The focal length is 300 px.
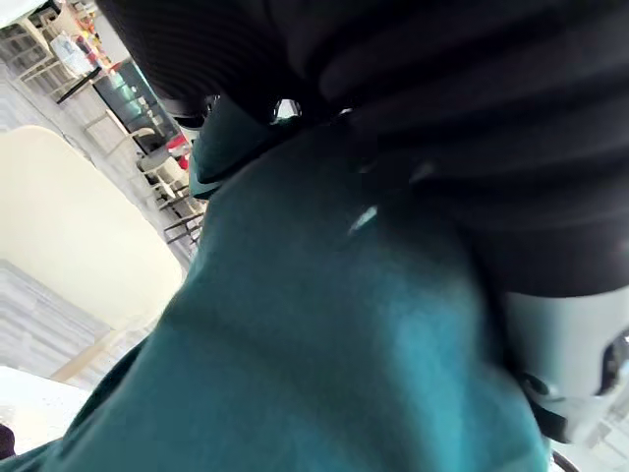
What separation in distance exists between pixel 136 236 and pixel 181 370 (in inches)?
23.01

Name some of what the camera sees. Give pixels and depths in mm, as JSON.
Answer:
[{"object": "teal garment", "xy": [324, 374], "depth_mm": 66}]

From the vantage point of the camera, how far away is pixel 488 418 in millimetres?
70

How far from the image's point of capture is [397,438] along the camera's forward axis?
6.3cm

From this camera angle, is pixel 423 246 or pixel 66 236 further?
pixel 66 236

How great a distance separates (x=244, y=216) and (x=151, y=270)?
23.80 inches

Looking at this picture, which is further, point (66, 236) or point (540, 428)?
point (66, 236)

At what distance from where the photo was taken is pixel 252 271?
0.242 ft

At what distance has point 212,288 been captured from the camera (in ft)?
0.244

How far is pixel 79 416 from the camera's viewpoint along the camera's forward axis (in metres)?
0.075

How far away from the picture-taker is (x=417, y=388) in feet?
0.209

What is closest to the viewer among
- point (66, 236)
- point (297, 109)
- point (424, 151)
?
point (424, 151)

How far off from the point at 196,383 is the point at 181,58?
0.082m

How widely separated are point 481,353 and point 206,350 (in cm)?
6.5

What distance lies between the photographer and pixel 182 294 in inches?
3.05

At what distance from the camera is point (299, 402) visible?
6.5cm

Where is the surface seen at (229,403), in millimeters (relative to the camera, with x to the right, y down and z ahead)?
(-20, 34, 64)

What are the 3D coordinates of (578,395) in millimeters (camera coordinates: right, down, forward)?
(61, 36, 70)
